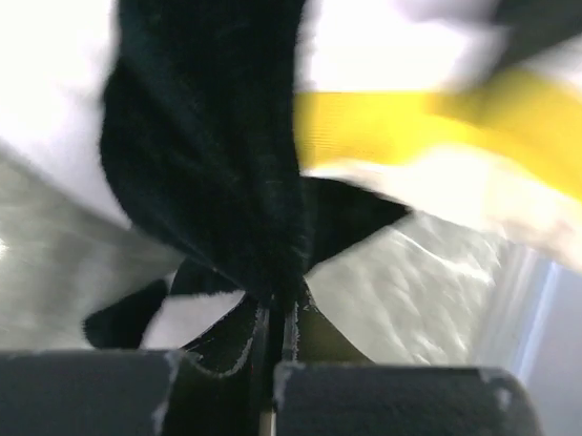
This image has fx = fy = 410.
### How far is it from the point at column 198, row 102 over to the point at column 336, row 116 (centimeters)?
Roughly 6.1 centimeters.

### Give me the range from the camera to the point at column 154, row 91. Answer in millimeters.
I'd say 185 millimeters.

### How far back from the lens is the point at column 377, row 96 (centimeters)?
I'd estimate 15.5 centimeters.

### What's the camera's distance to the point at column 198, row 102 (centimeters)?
17.7 centimeters from the camera.

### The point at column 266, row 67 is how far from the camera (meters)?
The point at column 266, row 67 sits about 0.171 meters away.

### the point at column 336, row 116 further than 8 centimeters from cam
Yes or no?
Yes

